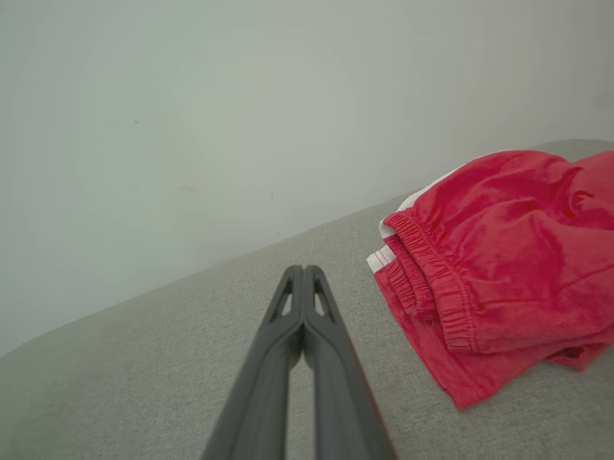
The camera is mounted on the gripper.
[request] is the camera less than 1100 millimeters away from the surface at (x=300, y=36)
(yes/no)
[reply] Yes
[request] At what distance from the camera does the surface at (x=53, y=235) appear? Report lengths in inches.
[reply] 20.8 inches
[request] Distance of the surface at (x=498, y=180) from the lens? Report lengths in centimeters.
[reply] 22.1 centimeters
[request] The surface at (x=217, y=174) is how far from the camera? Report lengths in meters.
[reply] 0.521 meters
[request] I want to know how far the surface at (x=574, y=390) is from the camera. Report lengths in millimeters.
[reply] 163 millimeters
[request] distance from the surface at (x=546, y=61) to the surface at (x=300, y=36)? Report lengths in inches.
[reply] 16.6 inches
